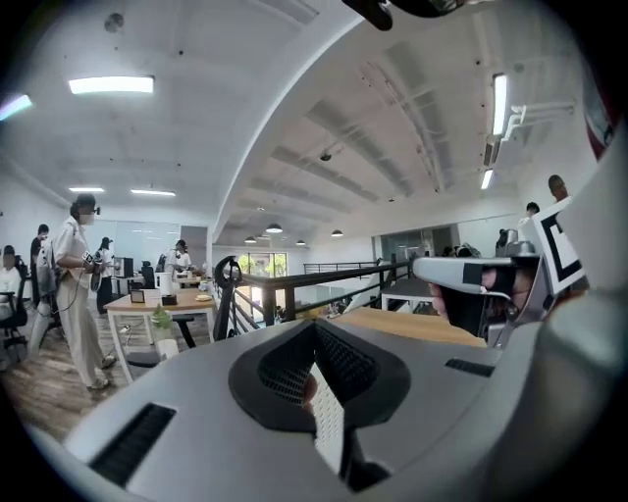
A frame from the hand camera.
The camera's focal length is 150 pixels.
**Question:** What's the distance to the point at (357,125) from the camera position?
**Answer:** 8.1ft

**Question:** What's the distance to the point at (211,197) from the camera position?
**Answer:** 15.0ft

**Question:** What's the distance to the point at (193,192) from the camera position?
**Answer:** 13.7ft

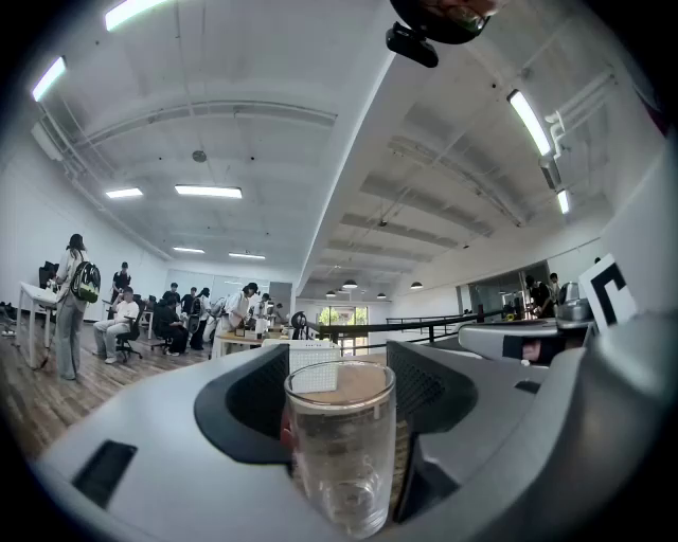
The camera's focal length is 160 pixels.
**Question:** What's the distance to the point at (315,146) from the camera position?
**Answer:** 7.7ft

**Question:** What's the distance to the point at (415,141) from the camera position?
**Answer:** 6.2ft

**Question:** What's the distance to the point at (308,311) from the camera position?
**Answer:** 22.1ft

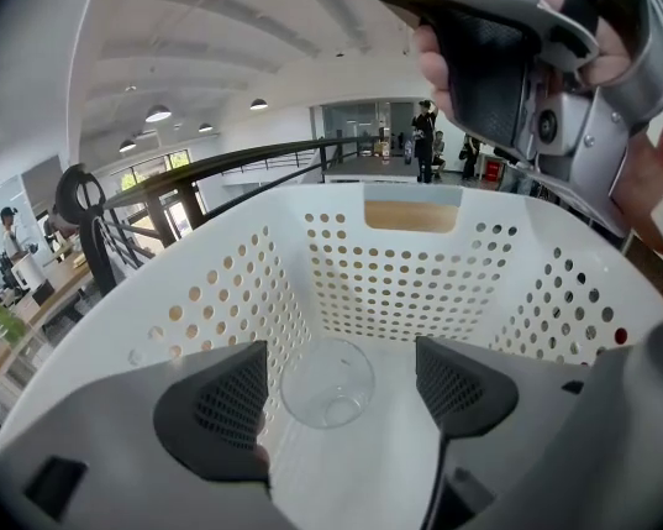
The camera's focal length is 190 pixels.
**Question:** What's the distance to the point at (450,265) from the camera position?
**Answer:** 0.5ft

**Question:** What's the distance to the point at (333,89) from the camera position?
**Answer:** 14.8ft

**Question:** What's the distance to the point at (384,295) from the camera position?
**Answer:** 0.7ft

